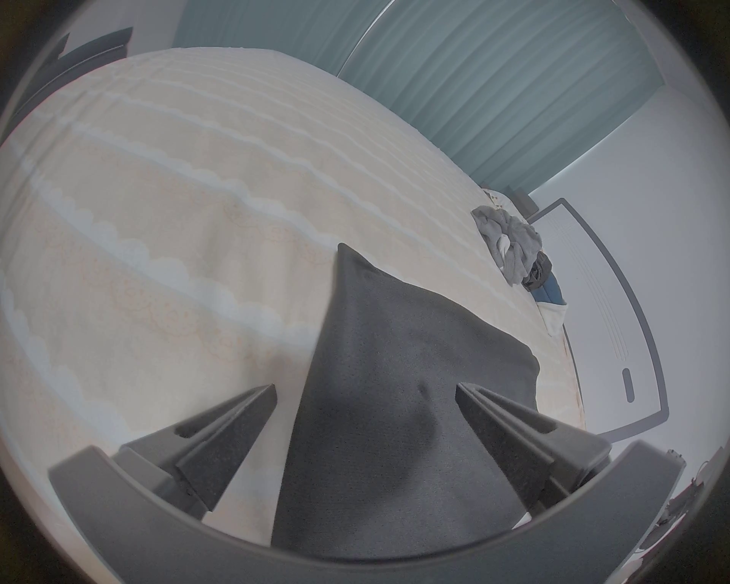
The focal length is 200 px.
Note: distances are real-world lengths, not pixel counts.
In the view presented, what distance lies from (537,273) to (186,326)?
742 mm

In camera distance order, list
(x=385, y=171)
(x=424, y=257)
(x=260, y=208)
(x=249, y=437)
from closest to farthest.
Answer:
1. (x=249, y=437)
2. (x=260, y=208)
3. (x=424, y=257)
4. (x=385, y=171)

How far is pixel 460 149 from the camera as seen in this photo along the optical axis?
3.808 feet

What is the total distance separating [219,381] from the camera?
0.072 meters

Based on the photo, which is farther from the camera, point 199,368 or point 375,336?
point 375,336

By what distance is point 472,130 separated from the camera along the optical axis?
1.021 m

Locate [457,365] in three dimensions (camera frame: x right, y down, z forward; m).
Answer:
(0.076, 0.059, 0.144)

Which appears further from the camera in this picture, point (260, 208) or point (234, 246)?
point (260, 208)

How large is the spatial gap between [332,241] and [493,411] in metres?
0.142

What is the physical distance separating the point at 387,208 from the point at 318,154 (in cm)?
10.2

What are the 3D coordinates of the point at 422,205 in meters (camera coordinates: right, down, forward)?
(0.091, -0.136, 0.285)

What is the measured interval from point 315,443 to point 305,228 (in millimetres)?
135

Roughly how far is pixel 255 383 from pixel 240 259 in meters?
0.068

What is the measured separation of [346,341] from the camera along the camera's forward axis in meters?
0.109

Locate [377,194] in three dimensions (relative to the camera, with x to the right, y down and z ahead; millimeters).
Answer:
(16, -117, 220)

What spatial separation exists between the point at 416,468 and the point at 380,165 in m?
0.351

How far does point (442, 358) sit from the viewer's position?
5.40 inches

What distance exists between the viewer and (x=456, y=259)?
0.264 m

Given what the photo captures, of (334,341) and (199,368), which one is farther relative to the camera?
(334,341)

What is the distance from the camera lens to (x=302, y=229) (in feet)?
0.447

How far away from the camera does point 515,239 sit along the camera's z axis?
411 millimetres

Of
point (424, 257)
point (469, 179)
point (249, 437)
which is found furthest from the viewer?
point (469, 179)

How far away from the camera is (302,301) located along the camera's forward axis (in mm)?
114
